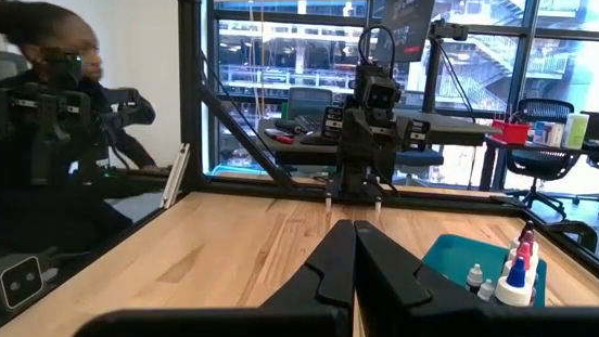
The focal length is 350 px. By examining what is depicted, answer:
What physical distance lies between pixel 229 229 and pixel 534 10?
11.968 ft

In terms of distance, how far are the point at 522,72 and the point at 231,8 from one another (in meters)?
2.775

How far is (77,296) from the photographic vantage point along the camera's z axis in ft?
1.365

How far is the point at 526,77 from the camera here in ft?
10.427

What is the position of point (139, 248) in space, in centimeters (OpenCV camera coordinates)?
(-23.5, 11.9, 53.5)

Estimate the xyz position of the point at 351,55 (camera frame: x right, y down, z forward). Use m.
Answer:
(0.491, -1.062, 3.308)

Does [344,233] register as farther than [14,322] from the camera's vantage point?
No

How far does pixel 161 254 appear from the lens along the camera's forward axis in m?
0.522

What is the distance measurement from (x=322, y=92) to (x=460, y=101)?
1.311 metres

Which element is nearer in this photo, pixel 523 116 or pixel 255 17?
pixel 523 116

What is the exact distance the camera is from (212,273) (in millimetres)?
474

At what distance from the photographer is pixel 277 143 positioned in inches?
41.29

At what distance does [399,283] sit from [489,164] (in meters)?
3.092

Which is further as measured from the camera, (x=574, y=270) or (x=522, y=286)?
(x=574, y=270)

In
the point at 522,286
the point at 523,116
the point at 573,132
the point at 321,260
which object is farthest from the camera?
the point at 523,116

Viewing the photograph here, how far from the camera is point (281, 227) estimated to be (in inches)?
25.01

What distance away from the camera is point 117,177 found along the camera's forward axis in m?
0.844

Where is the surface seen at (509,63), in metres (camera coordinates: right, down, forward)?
(1.979, -0.993, 3.186)

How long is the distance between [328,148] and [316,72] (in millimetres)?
2485

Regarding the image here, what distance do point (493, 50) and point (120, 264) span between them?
361.5 cm

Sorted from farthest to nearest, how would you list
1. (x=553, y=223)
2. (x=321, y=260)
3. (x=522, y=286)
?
(x=553, y=223), (x=522, y=286), (x=321, y=260)

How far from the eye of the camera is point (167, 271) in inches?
18.76

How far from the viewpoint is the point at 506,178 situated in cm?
314.6
